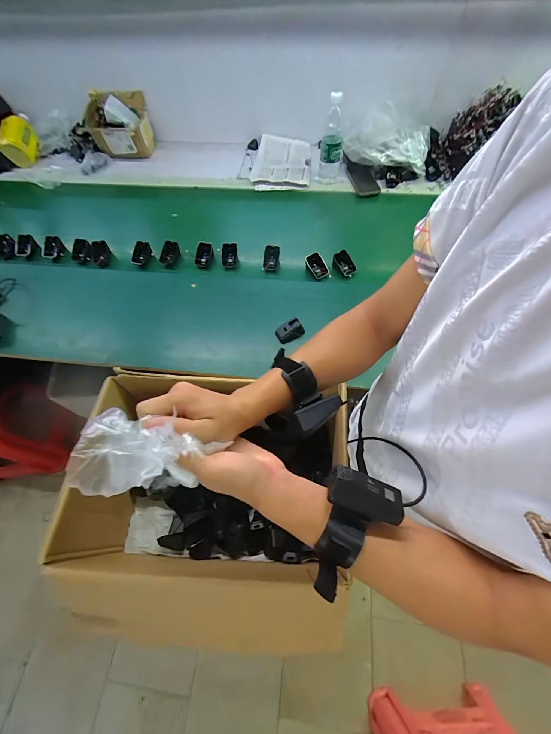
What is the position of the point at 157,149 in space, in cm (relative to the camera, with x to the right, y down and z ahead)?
(-43.7, -80.4, 107.5)

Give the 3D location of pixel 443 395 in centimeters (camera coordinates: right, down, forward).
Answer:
(15.6, 2.6, 27.1)

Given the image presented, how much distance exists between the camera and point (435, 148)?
106.7cm

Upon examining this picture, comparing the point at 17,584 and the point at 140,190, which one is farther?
the point at 17,584

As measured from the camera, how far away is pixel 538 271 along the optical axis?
184mm

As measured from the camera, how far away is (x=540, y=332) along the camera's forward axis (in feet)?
0.60

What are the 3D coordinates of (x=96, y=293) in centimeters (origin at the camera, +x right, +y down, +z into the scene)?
(-53.4, -22.0, 86.9)

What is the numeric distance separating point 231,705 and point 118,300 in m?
1.38

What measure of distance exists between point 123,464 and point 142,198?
3.392ft

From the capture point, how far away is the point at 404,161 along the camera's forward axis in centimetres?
94.7

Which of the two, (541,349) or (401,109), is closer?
(541,349)

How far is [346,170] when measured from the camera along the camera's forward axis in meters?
1.03

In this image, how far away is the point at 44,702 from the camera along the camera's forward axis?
1038 mm

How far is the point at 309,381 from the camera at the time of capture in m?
0.36

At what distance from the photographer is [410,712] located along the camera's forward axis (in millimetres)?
842

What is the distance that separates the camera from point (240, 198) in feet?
3.23

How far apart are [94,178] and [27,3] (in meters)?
0.39

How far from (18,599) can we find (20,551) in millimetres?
180

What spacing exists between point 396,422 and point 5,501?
1704 millimetres

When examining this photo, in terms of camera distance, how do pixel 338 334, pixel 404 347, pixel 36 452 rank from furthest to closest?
pixel 36 452 → pixel 338 334 → pixel 404 347

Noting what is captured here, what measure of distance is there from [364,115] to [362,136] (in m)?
0.07

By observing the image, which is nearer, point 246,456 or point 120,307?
point 246,456

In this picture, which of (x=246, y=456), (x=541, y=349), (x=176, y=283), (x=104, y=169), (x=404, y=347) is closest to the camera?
(x=541, y=349)
